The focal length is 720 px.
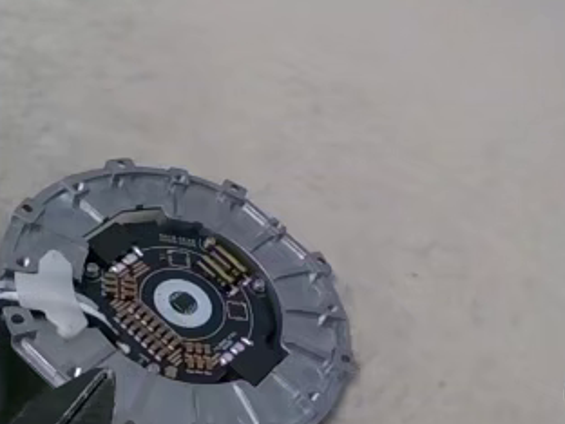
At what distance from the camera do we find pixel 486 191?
233 millimetres

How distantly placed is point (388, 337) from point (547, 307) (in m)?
0.051

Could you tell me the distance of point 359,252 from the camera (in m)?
0.202

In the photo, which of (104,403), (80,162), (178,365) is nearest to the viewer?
(104,403)

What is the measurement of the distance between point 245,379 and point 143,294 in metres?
0.031

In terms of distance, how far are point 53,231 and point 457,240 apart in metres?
0.116

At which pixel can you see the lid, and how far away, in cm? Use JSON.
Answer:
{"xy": [176, 308], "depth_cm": 16.1}

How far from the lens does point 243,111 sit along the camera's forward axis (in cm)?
24.3

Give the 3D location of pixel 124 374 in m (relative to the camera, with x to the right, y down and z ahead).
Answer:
(-0.032, 0.033, 0.143)

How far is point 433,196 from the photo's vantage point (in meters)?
0.226

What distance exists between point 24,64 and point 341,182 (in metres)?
0.114

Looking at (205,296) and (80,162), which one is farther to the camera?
(80,162)

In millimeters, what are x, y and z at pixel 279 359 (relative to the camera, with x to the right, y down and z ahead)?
(-1, 33, 158)

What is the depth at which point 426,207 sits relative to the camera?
0.222m

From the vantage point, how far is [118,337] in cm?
15.1

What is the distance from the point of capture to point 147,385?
141 mm

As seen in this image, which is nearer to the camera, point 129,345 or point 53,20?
point 129,345

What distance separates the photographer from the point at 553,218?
228 mm
